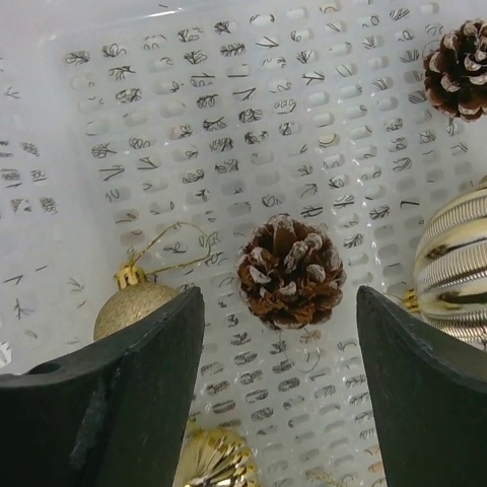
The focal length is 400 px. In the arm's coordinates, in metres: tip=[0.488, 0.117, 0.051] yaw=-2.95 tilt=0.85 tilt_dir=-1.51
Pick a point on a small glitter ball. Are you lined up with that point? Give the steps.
Small glitter ball: pixel (134, 308)
Where the gripper would land if lowered vertically: (274, 296)
Offset right in the image ~ -0.051 m
Offset up in the image ~ -0.002 m
Image right, in the arm's axes = (cos(yaw), sin(yaw)) = (cos(-2.95), sin(-2.95)) = (-0.982, -0.190)
Image up, in the arm's axes = (-sin(yaw), cos(yaw)) = (0.190, -0.982)
Move = offset right * image right + offset up * image up = -0.051 * (-0.982, -0.190) + (-0.002) * (0.190, -0.982) = (0.050, 0.012) m
Target = tip + move = (0.488, 0.117) + (0.050, 0.012) = (0.538, 0.129) m
Length of the move = sqrt(0.050**2 + 0.012**2) = 0.051 m
Lined up (within 0.02 m)? 0.051 >= 0.02, so no
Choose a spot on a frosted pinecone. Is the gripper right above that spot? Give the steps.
Frosted pinecone: pixel (290, 272)
Where the gripper would land if lowered vertically: (274, 296)
Offset right in the image ~ 0.007 m
Offset up in the image ~ 0.009 m
Image right, in the arm's axes = (cos(yaw), sin(yaw)) = (cos(-2.95), sin(-2.95)) = (-0.982, -0.190)
Image up, in the arm's axes = (-sin(yaw), cos(yaw)) = (0.190, -0.982)
Move = offset right * image right + offset up * image up = 0.007 * (-0.982, -0.190) + 0.009 * (0.190, -0.982) = (-0.005, -0.010) m
Target = tip + move = (0.488, 0.117) + (-0.005, -0.010) = (0.483, 0.107) m
Length of the move = sqrt((-0.005)**2 + (-0.010)**2) = 0.011 m
Lined up (within 0.02 m)? 0.011 < 0.02, so yes
